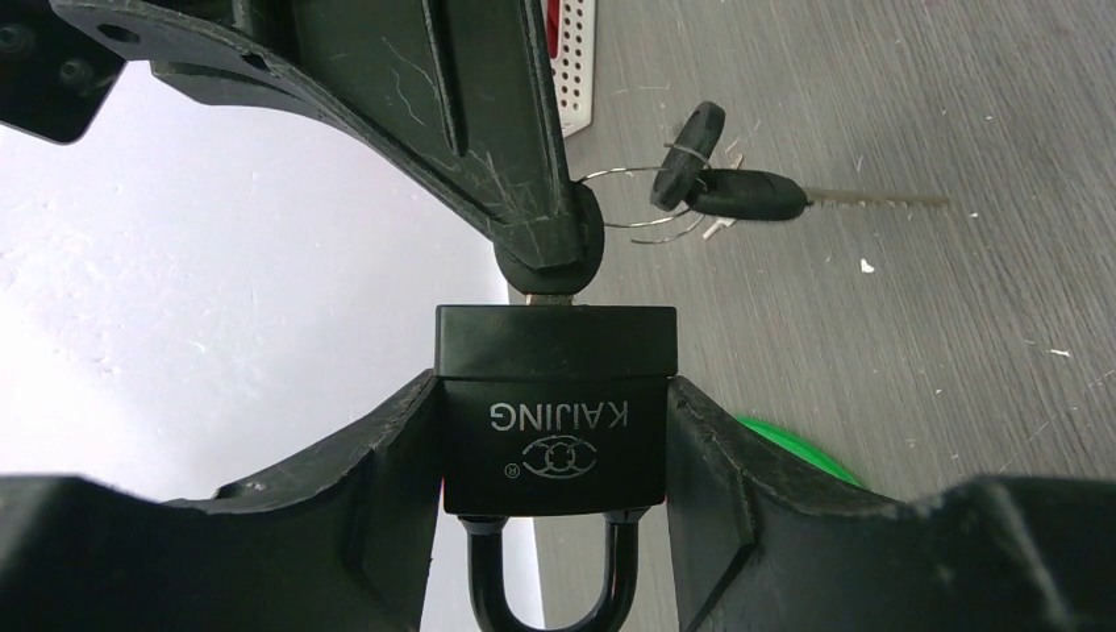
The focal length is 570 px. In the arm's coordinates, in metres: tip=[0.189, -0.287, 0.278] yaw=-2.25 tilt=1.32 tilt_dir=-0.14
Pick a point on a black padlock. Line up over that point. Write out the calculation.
Black padlock: at (556, 371)
Spot straight below the gripper: (1042, 385)
Gap right in the image ≈ 0.025 m, ignoring height (the point only appears left of the landing spot because of the viewpoint)
Gap up in the image ≈ 0.003 m
Image right, in the arm's axes = (cos(yaw), sin(yaw)) = (cos(-2.25), sin(-2.25)) = (-0.628, -0.778)
Image up, in the arm's axes = (-sin(yaw), cos(yaw)) = (0.778, -0.628)
Move = gap right × image right + gap up × image up = 0.025 × (-0.628, -0.778) + 0.003 × (0.778, -0.628) = (-0.013, -0.021) m
Goal = tip + move = (0.189, -0.287) + (-0.013, -0.021) = (0.176, -0.308) m
Distance to move = √((-0.013)² + (-0.021)²) = 0.025 m
Already lined up (within 0.02 m)? 0.025 ≥ 0.02, so no
